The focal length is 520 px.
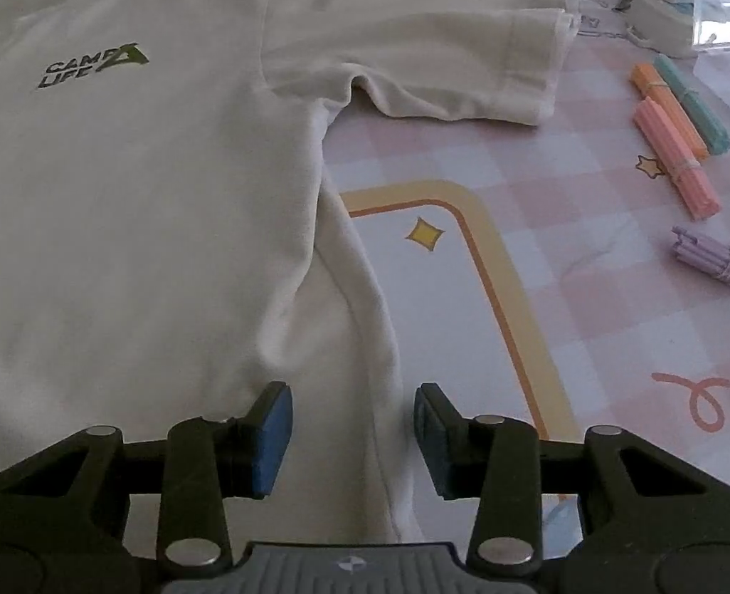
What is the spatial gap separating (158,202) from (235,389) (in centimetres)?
9.6

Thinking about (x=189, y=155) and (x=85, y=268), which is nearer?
(x=85, y=268)

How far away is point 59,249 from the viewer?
0.201 metres

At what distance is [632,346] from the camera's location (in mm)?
180

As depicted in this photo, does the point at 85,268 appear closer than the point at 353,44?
Yes

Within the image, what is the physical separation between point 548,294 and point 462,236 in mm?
41

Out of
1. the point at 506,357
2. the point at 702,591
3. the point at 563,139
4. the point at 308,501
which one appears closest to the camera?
the point at 702,591

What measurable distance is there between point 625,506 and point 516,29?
247 millimetres

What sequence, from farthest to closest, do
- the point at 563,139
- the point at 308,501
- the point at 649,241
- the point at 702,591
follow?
the point at 563,139, the point at 649,241, the point at 308,501, the point at 702,591

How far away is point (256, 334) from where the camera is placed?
0.579 feet

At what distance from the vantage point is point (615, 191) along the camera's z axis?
0.220 metres

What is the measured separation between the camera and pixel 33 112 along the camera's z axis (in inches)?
10.03

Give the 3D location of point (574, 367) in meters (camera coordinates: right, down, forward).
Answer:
(0.073, 0.025, 0.176)

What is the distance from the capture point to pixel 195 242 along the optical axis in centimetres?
20.1

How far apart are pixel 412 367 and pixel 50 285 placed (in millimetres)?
147

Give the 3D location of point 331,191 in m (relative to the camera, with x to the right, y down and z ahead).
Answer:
(-0.013, -0.040, 0.203)

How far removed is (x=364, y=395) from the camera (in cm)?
16.5

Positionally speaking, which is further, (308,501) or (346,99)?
(346,99)

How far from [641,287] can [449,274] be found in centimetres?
7.9

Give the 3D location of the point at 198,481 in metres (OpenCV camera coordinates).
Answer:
(-0.024, 0.028, 0.074)

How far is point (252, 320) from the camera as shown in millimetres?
180

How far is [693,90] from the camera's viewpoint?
244mm

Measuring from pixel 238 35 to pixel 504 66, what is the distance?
0.514ft
